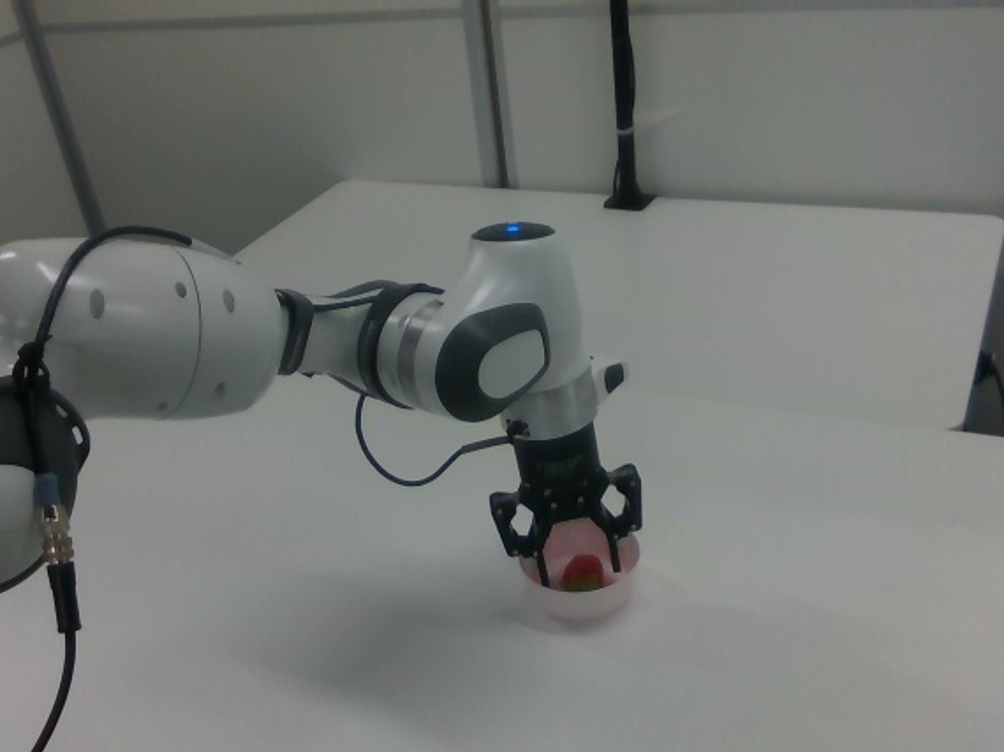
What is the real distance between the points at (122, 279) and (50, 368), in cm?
6.6
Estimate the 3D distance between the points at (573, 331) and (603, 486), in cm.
16.5
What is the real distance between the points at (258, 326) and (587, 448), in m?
0.369
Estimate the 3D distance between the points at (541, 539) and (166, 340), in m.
0.471
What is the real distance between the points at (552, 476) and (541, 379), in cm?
9.8
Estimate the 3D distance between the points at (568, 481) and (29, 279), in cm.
49.9
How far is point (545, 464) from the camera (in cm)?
93.2
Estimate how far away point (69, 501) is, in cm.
57.3
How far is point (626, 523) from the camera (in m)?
1.000
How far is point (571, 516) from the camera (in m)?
0.987
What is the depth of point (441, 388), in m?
0.808
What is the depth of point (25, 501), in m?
0.537
